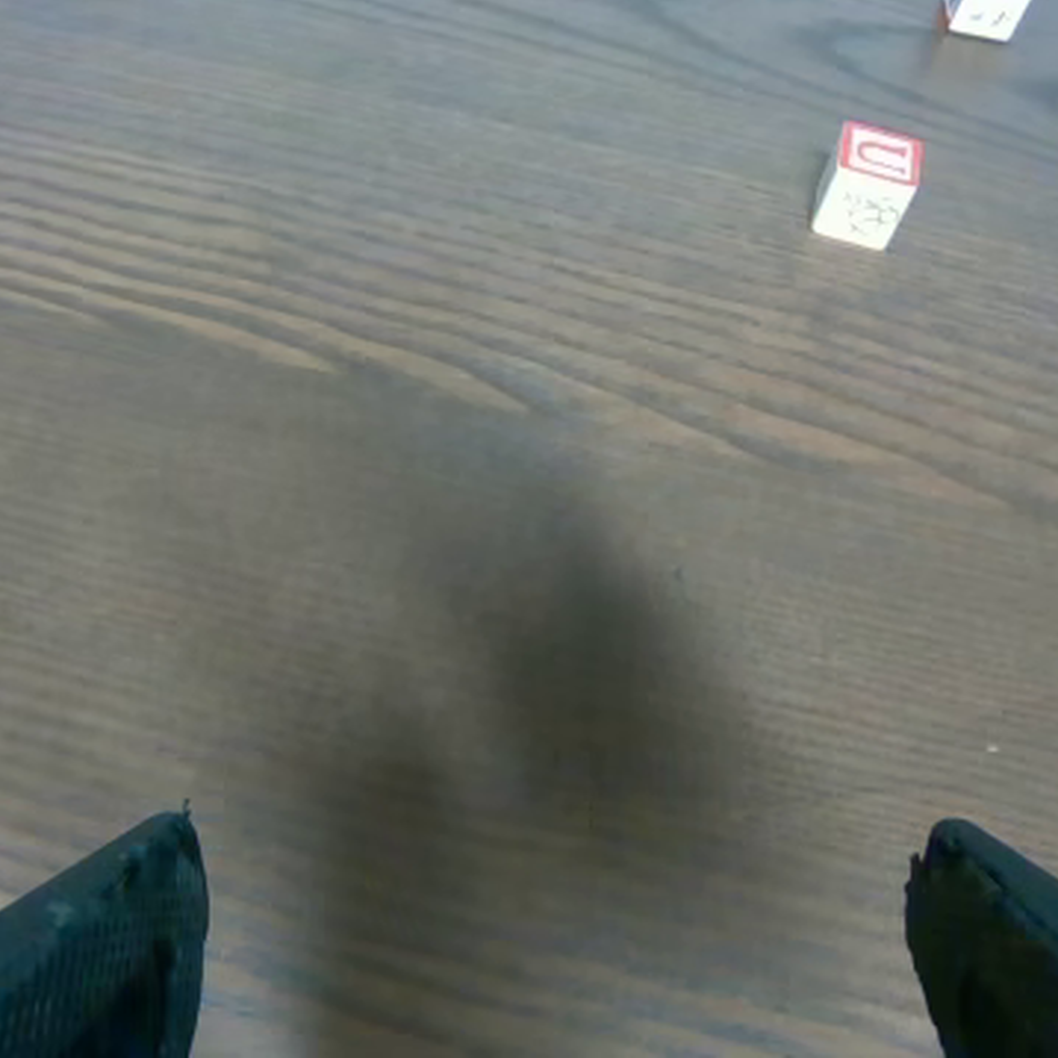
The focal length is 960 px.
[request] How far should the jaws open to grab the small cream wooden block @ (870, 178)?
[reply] Probably around 3.2 centimetres.
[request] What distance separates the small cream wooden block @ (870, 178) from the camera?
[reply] I'd estimate 34.5 centimetres.
